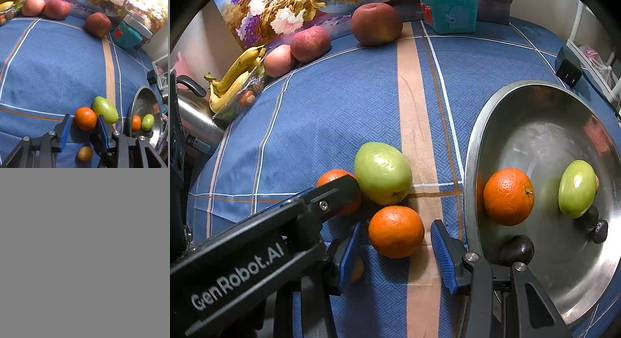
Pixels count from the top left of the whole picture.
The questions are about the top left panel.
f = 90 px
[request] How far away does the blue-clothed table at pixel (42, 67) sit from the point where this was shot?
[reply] 13.3cm
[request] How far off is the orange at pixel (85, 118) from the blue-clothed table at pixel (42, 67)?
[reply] 10.7cm
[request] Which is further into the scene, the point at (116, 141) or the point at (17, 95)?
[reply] the point at (17, 95)
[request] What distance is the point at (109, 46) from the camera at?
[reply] 23.6cm
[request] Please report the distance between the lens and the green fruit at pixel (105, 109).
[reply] 12.4cm
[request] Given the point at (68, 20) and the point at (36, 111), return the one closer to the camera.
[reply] the point at (36, 111)
